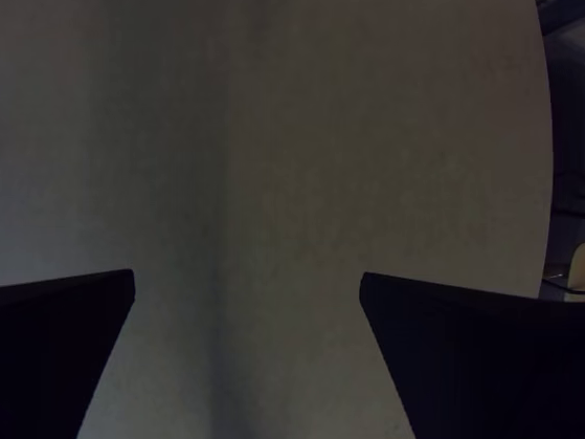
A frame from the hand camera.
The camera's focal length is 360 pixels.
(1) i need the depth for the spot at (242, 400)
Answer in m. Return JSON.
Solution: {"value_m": 0.289}
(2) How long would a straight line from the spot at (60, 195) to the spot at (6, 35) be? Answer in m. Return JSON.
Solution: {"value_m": 0.171}
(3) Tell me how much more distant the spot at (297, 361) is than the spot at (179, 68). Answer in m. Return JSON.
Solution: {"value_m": 0.040}
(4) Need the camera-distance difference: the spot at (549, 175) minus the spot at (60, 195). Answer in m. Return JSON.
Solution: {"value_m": 0.045}
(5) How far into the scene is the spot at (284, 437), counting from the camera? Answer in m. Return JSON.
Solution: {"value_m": 0.299}
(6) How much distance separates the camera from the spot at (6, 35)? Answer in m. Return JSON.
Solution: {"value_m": 0.221}
